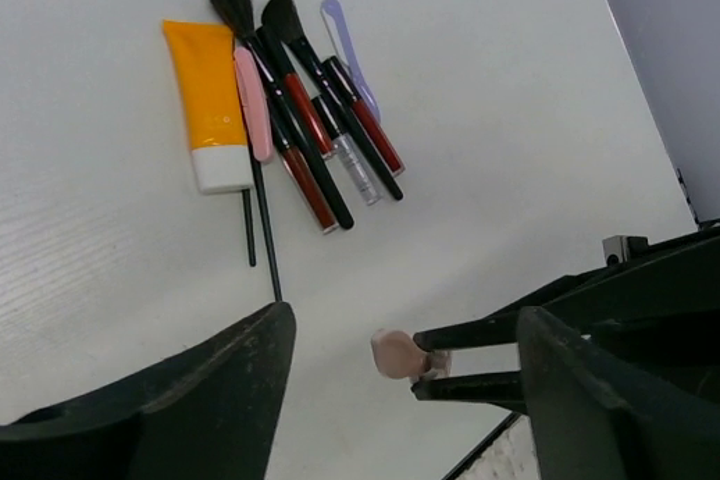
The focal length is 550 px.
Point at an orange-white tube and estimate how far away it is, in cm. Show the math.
Position in the image: (200, 49)
Opposite edges: (196, 24), (233, 189)
Apparent size = √((233 - 196)² + (189 - 24)²) = 169 px
Real size ≈ 11.5 cm
Distance = focal length × real size / apparent size = 550 × 11.5 / 169 = 37.4 cm
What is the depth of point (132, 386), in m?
0.088
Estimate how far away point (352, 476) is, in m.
0.387
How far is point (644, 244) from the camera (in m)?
0.211
